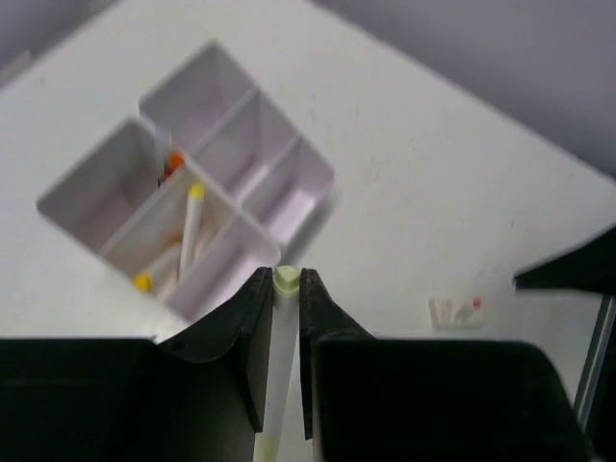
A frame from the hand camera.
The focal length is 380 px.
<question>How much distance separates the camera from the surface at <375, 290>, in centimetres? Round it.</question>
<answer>Somewhere near 40 cm.</answer>
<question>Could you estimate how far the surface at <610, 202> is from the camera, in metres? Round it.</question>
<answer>0.49 m, roughly.</answer>
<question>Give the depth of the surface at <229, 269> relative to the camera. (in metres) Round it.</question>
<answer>Looks like 0.38 m.</answer>
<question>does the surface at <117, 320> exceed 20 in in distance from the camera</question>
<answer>No</answer>
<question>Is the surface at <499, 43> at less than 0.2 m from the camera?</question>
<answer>No</answer>
